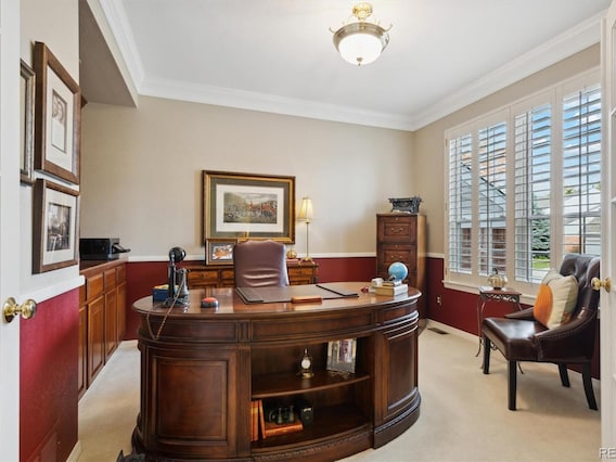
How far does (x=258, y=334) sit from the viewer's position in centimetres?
184

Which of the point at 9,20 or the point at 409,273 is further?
the point at 409,273

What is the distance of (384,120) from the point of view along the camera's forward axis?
197 inches

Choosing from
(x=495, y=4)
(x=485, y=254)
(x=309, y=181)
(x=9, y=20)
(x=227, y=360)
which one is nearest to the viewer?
(x=9, y=20)

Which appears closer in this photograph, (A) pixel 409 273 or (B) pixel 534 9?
(B) pixel 534 9

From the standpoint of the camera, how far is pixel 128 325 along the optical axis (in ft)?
13.0

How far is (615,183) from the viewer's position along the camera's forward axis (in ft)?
4.72

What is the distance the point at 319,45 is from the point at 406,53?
2.74 feet

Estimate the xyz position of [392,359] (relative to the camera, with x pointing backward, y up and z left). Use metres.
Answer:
(-2.12, -0.78, -0.51)

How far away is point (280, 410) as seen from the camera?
2.05 m

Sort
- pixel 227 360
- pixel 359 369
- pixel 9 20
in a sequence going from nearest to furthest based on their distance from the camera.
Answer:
pixel 9 20 < pixel 227 360 < pixel 359 369

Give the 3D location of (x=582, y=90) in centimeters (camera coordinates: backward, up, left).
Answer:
(-289, 118, -232)

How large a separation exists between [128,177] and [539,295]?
4.22 metres

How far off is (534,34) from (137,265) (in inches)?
176

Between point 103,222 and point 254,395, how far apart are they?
298 centimetres

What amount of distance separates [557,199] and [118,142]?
14.6 ft

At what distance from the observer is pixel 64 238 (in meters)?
1.83

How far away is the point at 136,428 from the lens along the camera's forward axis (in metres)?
2.06

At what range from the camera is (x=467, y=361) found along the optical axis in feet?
11.0

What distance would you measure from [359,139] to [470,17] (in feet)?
7.55

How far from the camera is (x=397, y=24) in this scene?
2842 mm

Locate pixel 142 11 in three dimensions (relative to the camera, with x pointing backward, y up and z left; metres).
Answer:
(-2.77, 1.69, 1.27)

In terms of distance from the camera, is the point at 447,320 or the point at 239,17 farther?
the point at 447,320
